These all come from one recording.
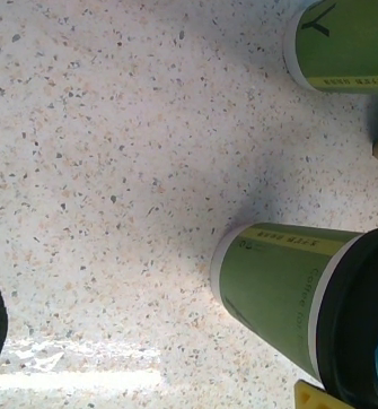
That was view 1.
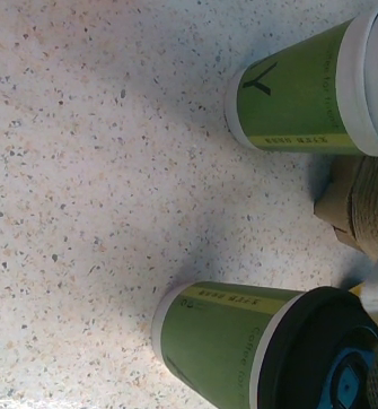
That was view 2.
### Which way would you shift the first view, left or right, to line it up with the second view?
left

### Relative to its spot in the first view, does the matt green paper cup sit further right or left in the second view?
left

